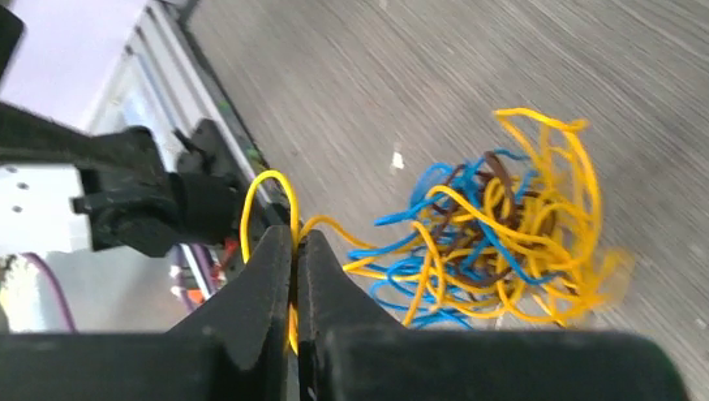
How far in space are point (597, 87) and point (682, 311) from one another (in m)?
0.121

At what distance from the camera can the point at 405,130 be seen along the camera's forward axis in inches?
15.67

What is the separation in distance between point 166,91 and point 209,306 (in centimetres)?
57.3

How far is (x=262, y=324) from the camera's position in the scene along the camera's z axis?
0.267ft

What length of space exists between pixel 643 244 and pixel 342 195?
0.208 m

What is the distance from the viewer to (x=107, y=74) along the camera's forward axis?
2.302 ft

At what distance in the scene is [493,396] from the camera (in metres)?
0.033

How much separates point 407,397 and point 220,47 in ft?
1.855

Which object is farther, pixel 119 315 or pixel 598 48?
pixel 119 315

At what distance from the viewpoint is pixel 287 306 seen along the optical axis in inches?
3.69

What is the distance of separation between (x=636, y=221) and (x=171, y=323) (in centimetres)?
44.3

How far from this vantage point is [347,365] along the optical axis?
3.5cm

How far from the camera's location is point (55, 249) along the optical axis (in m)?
0.395

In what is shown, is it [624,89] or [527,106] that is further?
[527,106]

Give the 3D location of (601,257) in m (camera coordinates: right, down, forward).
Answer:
(0.129, 0.029, 0.310)

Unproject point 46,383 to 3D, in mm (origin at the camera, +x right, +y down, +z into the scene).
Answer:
(-18, 11, 31)

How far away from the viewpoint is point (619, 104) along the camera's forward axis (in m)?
0.309

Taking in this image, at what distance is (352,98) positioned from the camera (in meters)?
0.434

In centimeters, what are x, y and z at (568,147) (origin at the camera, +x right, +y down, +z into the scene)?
(11.9, -3.0, 32.4)

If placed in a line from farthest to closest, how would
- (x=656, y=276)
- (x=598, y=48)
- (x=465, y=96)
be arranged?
(x=465, y=96) > (x=598, y=48) > (x=656, y=276)

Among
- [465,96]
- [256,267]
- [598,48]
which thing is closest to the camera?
[256,267]

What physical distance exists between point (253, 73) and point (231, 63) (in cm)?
4.0

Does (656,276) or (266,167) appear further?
(266,167)
